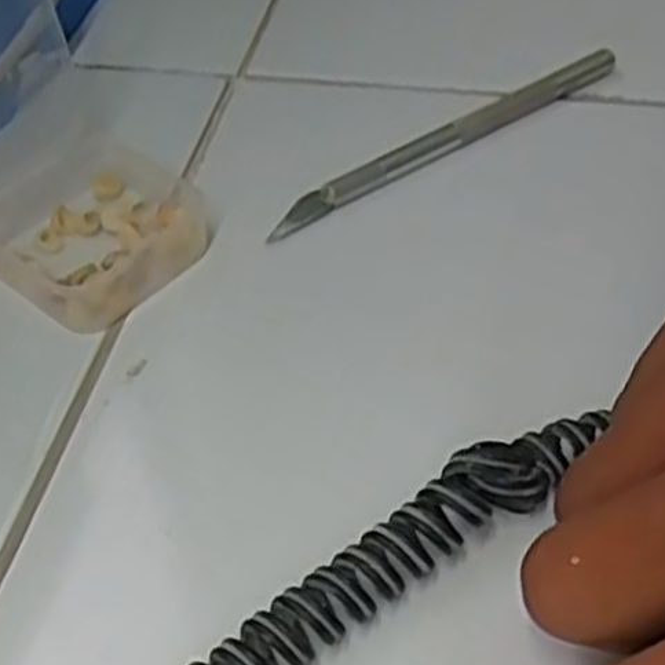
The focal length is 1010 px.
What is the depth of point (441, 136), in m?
0.321
